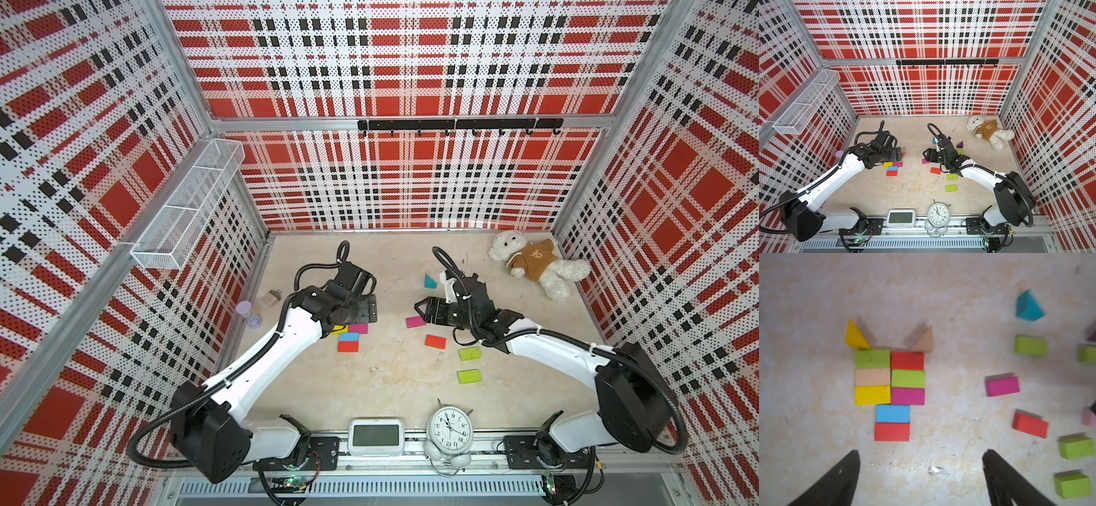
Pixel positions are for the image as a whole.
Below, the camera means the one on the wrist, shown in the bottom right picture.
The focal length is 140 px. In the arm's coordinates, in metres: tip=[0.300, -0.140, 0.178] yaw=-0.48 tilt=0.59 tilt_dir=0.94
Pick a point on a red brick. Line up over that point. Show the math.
Red brick: pixel (892, 431)
Where the gripper would land: (912, 418)
Gap right in the picture ≈ -0.035 m
Gap up in the picture ≈ -0.018 m
Picture right, in the arm's axes = (cos(yaw), sin(yaw)) = (cos(-0.48), sin(-0.48)) = (0.887, -0.462)
Picture up, in the arm's axes = (-sin(yaw), cos(yaw)) = (0.462, 0.887)
Move = gap right · picture right + gap up · picture up = -0.035 · (0.887, -0.462) + (-0.018) · (0.462, 0.887) = (-0.039, 0.000) m
New position = tip + move = (0.300, -0.140) + (-0.039, 0.000) = (0.261, -0.140) m
Length of the move = √((-0.039)² + 0.000²) = 0.039 m
Already lined up (within 0.02 m)? 0.039 ≥ 0.02, so no
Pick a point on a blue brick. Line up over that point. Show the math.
Blue brick: pixel (893, 413)
Where the gripper would land: (912, 418)
Gap right in the picture ≈ -0.034 m
Gap up in the picture ≈ 0.009 m
Picture right, in the arm's axes = (cos(yaw), sin(yaw)) = (cos(-0.48), sin(-0.48)) = (0.887, -0.462)
Picture up, in the arm's axes = (-sin(yaw), cos(yaw)) = (0.462, 0.887)
Move = gap right · picture right + gap up · picture up = -0.034 · (0.887, -0.462) + 0.009 · (0.462, 0.887) = (-0.026, 0.024) m
New position = tip + move = (0.300, -0.140) + (-0.026, 0.024) = (0.274, -0.116) m
Length of the move = √((-0.026)² + 0.024²) = 0.035 m
Already lined up (within 0.02 m)? 0.035 ≥ 0.02, so no
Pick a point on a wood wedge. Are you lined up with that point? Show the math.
Wood wedge: pixel (924, 341)
Where the gripper would land: (912, 418)
Gap right in the picture ≈ 0.020 m
Gap up in the picture ≈ 0.126 m
Picture right, in the arm's axes = (cos(yaw), sin(yaw)) = (cos(-0.48), sin(-0.48)) = (0.887, -0.462)
Picture up, in the arm's axes = (-sin(yaw), cos(yaw)) = (0.462, 0.887)
Move = gap right · picture right + gap up · picture up = 0.020 · (0.887, -0.462) + 0.126 · (0.462, 0.887) = (0.076, 0.103) m
New position = tip + move = (0.300, -0.140) + (0.076, 0.103) = (0.376, -0.037) m
Length of the move = √(0.076² + 0.103²) = 0.128 m
Lined up (within 0.02 m)? 0.128 ≥ 0.02, so no
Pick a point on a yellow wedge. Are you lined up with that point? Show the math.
Yellow wedge: pixel (856, 337)
Where the gripper would land: (912, 418)
Gap right in the picture ≈ -0.095 m
Gap up in the picture ≈ 0.130 m
Picture right, in the arm's axes = (cos(yaw), sin(yaw)) = (cos(-0.48), sin(-0.48)) = (0.887, -0.462)
Picture up, in the arm's axes = (-sin(yaw), cos(yaw)) = (0.462, 0.887)
Move = gap right · picture right + gap up · picture up = -0.095 · (0.887, -0.462) + 0.130 · (0.462, 0.887) = (-0.024, 0.159) m
New position = tip + move = (0.300, -0.140) + (-0.024, 0.159) = (0.276, 0.019) m
Length of the move = √((-0.024)² + 0.159²) = 0.161 m
Lined up (within 0.02 m)? 0.161 ≥ 0.02, so no
